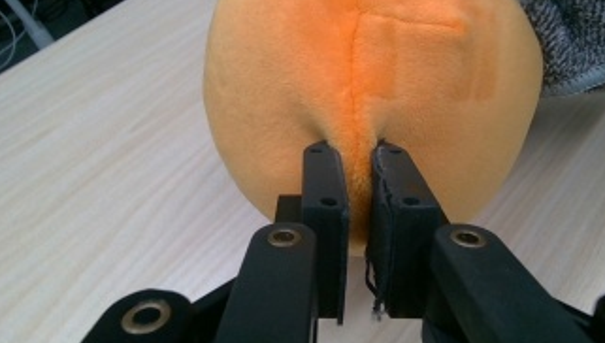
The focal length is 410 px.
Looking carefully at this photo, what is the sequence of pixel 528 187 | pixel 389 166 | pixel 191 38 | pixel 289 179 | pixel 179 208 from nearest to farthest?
pixel 389 166
pixel 289 179
pixel 528 187
pixel 179 208
pixel 191 38

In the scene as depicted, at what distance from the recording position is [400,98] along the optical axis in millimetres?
100

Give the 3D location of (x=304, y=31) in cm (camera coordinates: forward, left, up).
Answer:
(9.9, -0.1, 3.4)

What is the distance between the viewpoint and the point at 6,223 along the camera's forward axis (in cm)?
24.5

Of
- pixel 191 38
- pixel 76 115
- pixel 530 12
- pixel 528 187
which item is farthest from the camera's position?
pixel 191 38

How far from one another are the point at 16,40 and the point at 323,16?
2.012 metres

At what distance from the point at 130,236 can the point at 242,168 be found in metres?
0.131

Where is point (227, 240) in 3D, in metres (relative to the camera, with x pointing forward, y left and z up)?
(0.208, 0.038, -0.034)

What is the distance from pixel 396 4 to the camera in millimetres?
106

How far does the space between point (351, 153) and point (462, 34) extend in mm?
51

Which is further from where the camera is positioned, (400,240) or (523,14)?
(523,14)

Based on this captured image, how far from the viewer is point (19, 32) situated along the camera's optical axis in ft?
5.548

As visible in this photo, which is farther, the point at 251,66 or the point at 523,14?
the point at 523,14

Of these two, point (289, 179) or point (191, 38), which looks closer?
point (289, 179)

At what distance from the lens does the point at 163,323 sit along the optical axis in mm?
58

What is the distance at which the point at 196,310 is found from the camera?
0.065 meters

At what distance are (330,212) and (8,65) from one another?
1923mm

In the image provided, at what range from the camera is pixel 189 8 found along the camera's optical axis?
14.03 inches

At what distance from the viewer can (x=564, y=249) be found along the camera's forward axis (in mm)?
171

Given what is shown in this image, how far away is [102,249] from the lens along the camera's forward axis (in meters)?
0.220

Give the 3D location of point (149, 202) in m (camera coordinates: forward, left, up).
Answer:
(0.233, 0.085, -0.017)

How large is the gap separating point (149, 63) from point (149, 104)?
5.0cm

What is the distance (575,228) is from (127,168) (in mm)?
241
